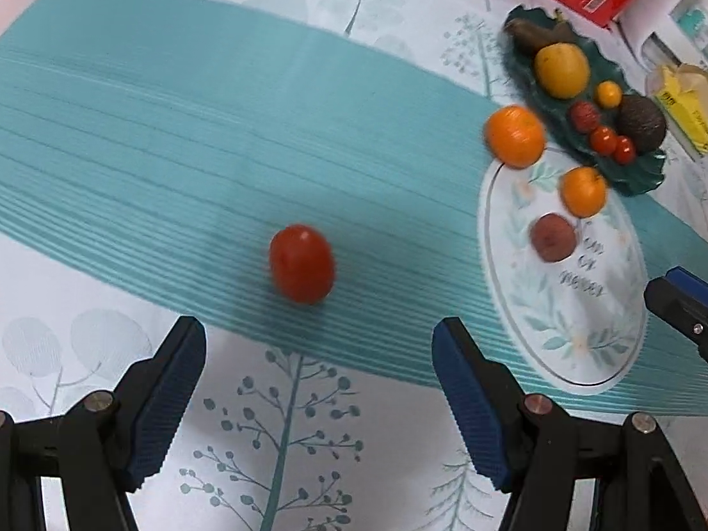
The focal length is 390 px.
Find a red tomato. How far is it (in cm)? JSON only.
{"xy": [300, 253], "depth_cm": 16.9}
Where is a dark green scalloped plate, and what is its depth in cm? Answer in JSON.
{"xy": [637, 178], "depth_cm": 29.2}
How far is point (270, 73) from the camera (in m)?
0.25
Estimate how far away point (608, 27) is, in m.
0.48
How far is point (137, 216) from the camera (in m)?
0.19
